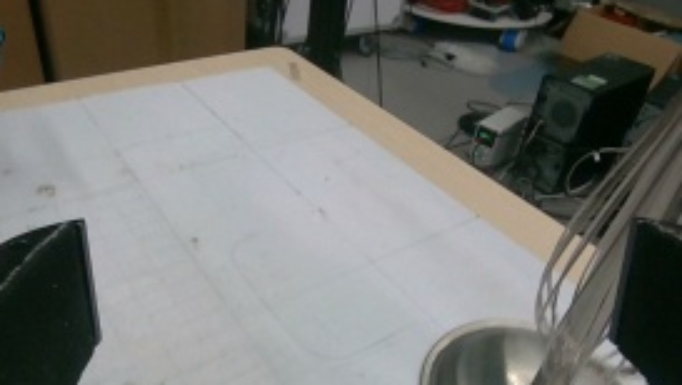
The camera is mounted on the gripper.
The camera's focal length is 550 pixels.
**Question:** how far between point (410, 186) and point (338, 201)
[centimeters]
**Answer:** 8.2 centimeters

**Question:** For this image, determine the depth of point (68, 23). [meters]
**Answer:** 1.784 meters

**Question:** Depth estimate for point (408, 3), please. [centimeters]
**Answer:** 298.7 centimeters

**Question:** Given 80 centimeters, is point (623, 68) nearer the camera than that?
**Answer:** nope

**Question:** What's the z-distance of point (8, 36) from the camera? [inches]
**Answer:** 70.1 inches

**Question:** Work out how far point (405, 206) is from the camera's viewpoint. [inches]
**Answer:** 20.6 inches

